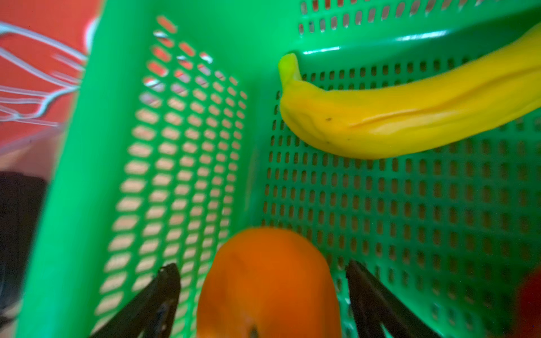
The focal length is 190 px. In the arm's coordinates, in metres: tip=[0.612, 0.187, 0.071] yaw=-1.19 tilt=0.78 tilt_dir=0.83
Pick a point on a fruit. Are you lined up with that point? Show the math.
Fruit: at (269, 293)
Going straight down, the gripper lands at: (262, 271)
Error right in the picture ≈ 0.010 m
Error up in the picture ≈ -0.003 m
Picture right, in the arm's axes = (cos(yaw), sin(yaw)) = (cos(-1.19), sin(-1.19)) = (0.372, -0.928)
Picture up, in the arm's axes = (-sin(yaw), cos(yaw)) = (0.928, 0.372)
Move = error right · picture right + error up · picture up = 0.010 · (0.372, -0.928) + (-0.003) · (0.928, 0.372) = (0.001, -0.010) m
New position = tip + move = (0.612, 0.187) + (0.001, -0.010) = (0.613, 0.177) m
Length of the move = √(0.001² + (-0.010)²) = 0.010 m
Lined up (within 0.02 m)? 0.010 < 0.02, so yes
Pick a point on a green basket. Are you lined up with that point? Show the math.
Green basket: at (184, 164)
Going straight down, the gripper lands at: (262, 271)
Error right in the picture ≈ -0.040 m
Error up in the picture ≈ 0.051 m
Picture right, in the arm's axes = (cos(yaw), sin(yaw)) = (cos(-1.19), sin(-1.19)) = (0.372, -0.928)
Picture up, in the arm's axes = (-sin(yaw), cos(yaw)) = (0.928, 0.372)
Move = error right · picture right + error up · picture up = -0.040 · (0.372, -0.928) + 0.051 · (0.928, 0.372) = (0.032, 0.056) m
New position = tip + move = (0.612, 0.187) + (0.032, 0.056) = (0.644, 0.243) m
Length of the move = √(0.032² + 0.056²) = 0.064 m
Lined up (within 0.02 m)? 0.064 ≥ 0.02, so no
